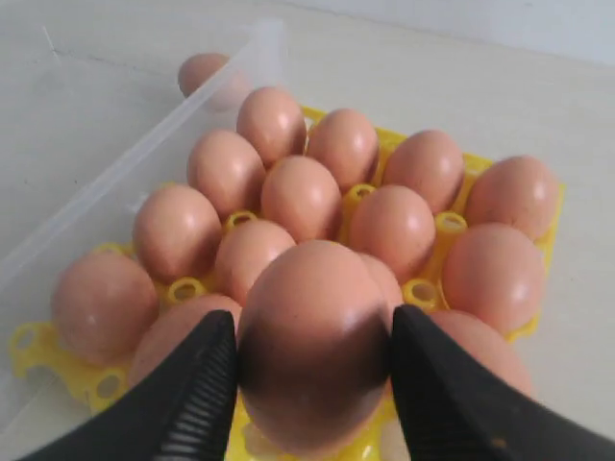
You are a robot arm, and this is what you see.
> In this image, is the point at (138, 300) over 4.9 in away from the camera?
Yes.
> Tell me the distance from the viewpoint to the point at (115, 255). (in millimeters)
203 mm.
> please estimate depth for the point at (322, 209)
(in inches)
8.9 in.
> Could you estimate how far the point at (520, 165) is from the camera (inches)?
9.4 in.
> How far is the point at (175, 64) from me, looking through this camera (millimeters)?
418 mm.
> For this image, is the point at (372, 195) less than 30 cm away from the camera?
Yes.
